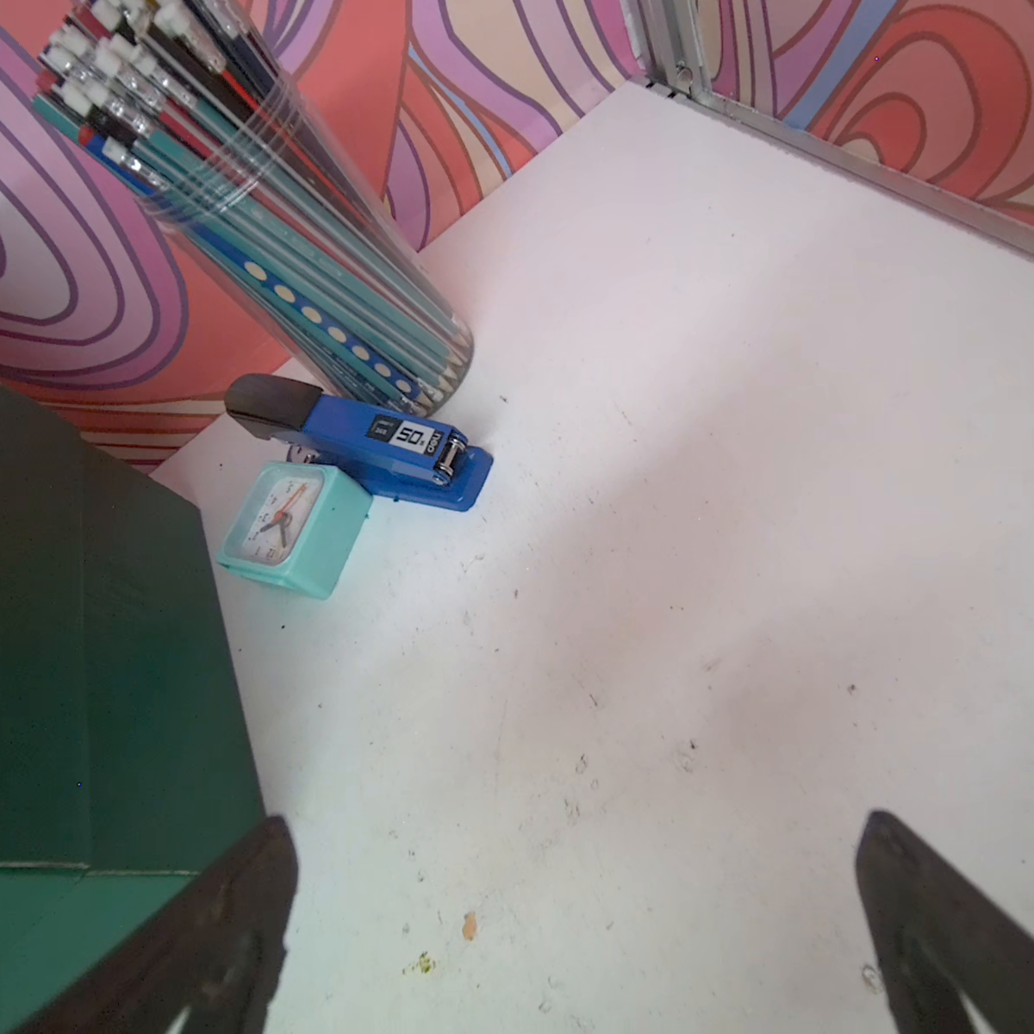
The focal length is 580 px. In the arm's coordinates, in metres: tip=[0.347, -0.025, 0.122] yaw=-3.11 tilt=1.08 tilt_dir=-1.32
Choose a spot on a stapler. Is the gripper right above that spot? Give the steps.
Stapler: at (362, 438)
Where the gripper would land: (716, 884)
Gap right in the image ≈ -0.143 m
Gap up in the image ≈ 0.175 m
Image right, in the arm's axes = (cos(yaw), sin(yaw)) = (cos(-3.11), sin(-3.11)) = (-1.000, -0.032)
Image up, in the arm's axes = (-sin(yaw), cos(yaw)) = (0.032, -1.000)
Move = gap right × image right + gap up × image up = -0.143 × (-1.000, -0.032) + 0.175 × (0.032, -1.000) = (0.149, -0.170) m
Goal = tip + move = (0.347, -0.025) + (0.149, -0.170) = (0.496, -0.195) m
Length of the move = √(0.149² + (-0.170)²) = 0.226 m
Lined up (within 0.02 m)? 0.226 ≥ 0.02, so no
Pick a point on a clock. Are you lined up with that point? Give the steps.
Clock: at (287, 526)
Where the gripper would land: (716, 884)
Gap right in the image ≈ -0.193 m
Gap up in the image ≈ 0.147 m
Image right, in the arm's axes = (cos(yaw), sin(yaw)) = (cos(-3.11), sin(-3.11)) = (-1.000, -0.032)
Image up, in the arm's axes = (-sin(yaw), cos(yaw)) = (0.032, -1.000)
Move = gap right × image right + gap up × image up = -0.193 × (-1.000, -0.032) + 0.147 × (0.032, -1.000) = (0.198, -0.141) m
Goal = tip + move = (0.347, -0.025) + (0.198, -0.141) = (0.545, -0.166) m
Length of the move = √(0.198² + (-0.141)²) = 0.243 m
Lined up (within 0.02 m)? 0.243 ≥ 0.02, so no
